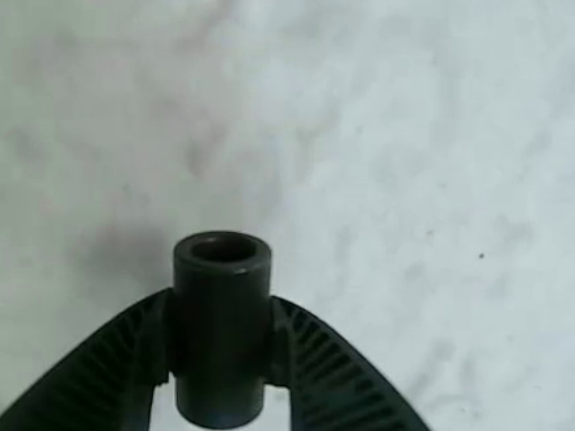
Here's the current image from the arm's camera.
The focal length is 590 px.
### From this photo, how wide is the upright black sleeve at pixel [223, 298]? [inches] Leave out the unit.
0.7

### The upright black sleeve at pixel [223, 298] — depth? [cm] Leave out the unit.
11.3

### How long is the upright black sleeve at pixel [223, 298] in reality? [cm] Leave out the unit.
4.1

